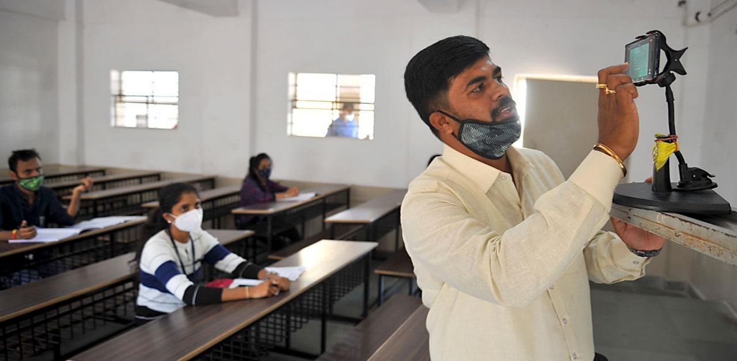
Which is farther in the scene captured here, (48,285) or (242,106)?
(242,106)

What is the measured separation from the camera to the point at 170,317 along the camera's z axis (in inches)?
82.6

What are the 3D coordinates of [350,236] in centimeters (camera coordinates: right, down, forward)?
(-13, 40, 403)

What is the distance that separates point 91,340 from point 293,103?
3.60 m

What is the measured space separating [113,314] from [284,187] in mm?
2246

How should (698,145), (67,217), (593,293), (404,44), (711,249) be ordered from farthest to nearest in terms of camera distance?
(404,44)
(698,145)
(67,217)
(593,293)
(711,249)

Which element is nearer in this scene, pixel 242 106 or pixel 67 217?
pixel 67 217

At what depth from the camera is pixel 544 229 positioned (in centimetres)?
66

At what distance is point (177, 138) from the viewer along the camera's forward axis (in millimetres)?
6871

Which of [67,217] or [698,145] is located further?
[698,145]

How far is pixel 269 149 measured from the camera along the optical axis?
6.46 meters

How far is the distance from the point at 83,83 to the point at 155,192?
2.19 meters

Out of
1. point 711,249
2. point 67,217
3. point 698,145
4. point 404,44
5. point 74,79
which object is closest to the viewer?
point 711,249

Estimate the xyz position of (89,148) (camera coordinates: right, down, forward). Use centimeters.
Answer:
(-366, -43, 737)

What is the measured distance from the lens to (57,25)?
7258 mm

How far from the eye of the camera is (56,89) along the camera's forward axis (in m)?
7.33

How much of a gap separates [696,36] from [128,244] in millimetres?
5154

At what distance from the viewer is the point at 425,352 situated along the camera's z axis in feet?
6.59

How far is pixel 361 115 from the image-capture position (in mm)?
6176

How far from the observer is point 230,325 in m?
2.01

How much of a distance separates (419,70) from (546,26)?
4.90 meters

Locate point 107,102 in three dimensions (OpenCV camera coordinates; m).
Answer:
(-3.35, -1.01, 7.20)

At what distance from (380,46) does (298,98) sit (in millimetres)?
1127
